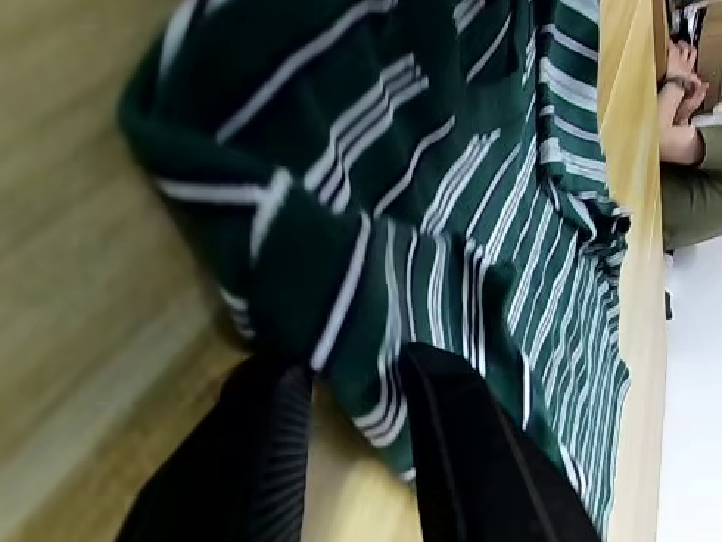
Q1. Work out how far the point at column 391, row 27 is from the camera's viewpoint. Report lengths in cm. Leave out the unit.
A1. 11.4

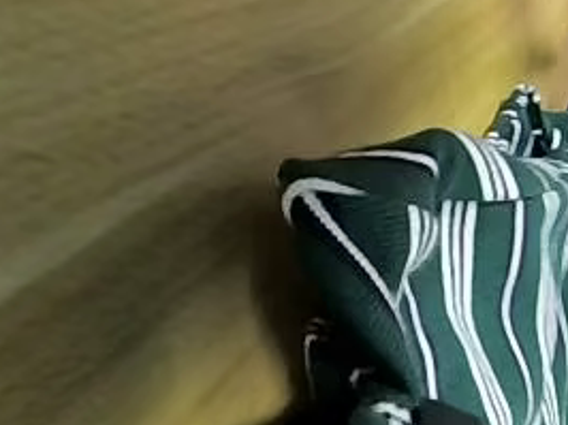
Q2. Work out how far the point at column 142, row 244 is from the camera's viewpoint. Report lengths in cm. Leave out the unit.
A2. 8.4

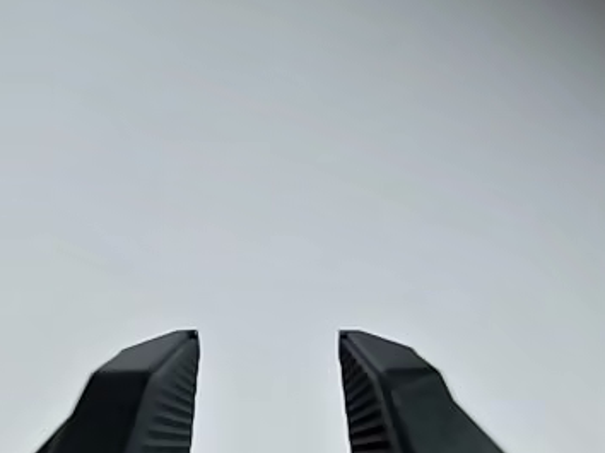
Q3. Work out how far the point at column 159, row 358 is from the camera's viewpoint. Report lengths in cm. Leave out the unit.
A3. 7.5

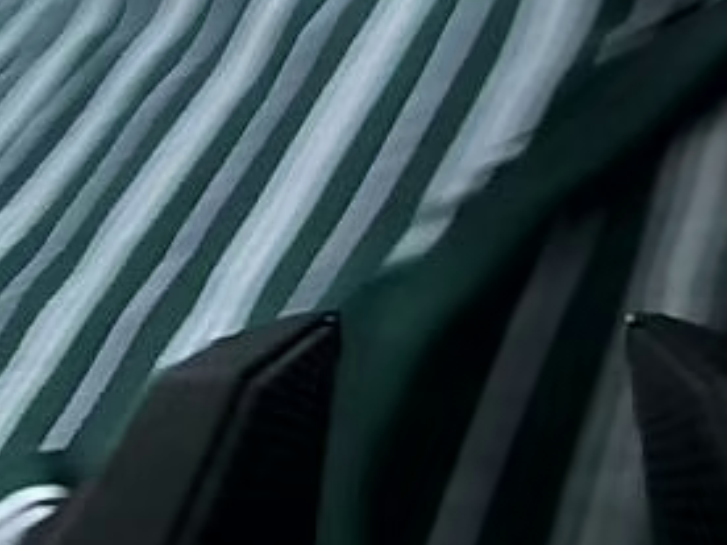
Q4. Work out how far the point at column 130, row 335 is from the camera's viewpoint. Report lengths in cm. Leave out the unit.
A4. 17.7

